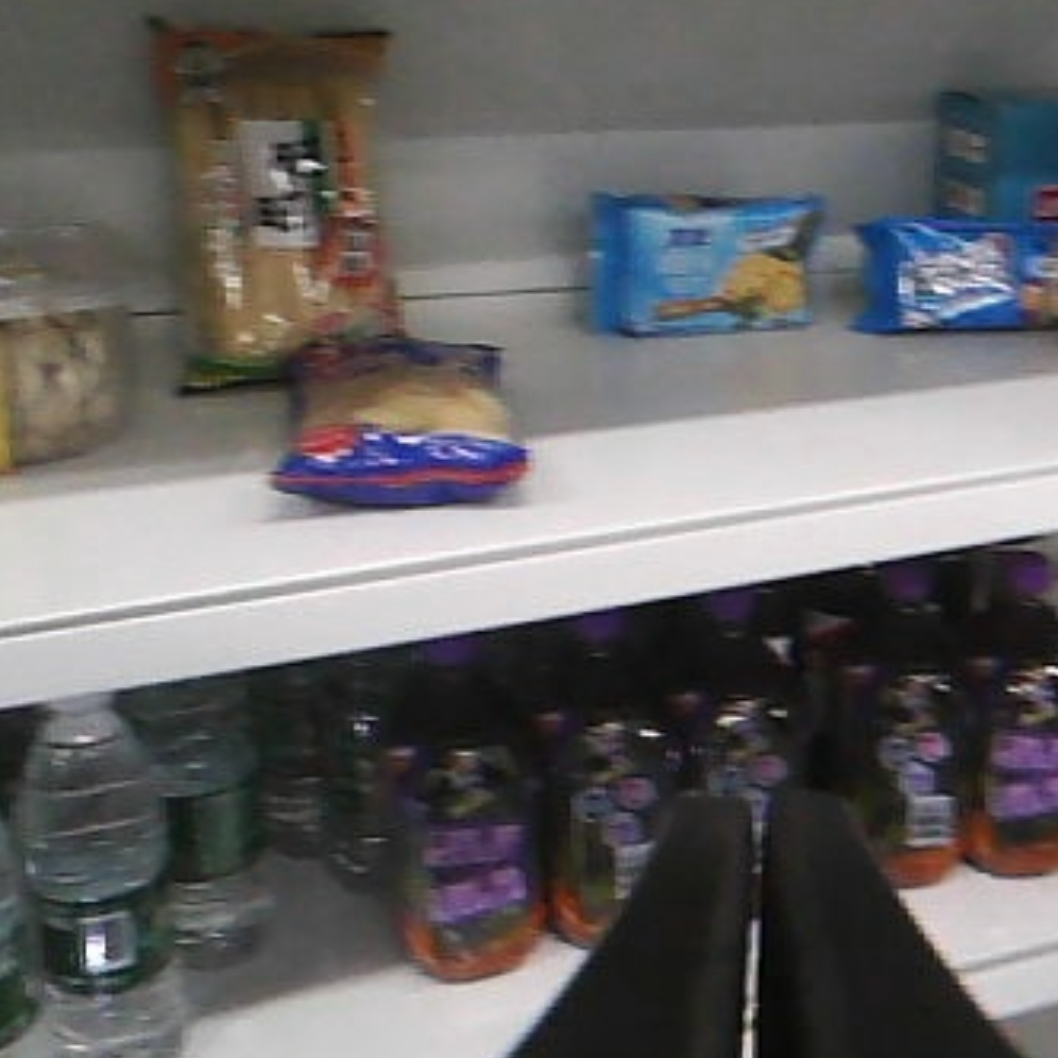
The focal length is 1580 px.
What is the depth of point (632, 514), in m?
0.73
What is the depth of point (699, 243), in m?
0.97
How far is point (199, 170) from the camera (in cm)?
87.1
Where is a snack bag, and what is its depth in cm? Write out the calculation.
Location: (285, 250)
Opposite edges: (269, 34), (284, 365)
Apparent size = √((284 − 269)² + (365 − 34)²) = 331 px
Actual size ≈ 18.3 cm
Depth = focal length × actual size ÷ apparent size = 1580 × 18.3 ÷ 331 = 87.4 cm
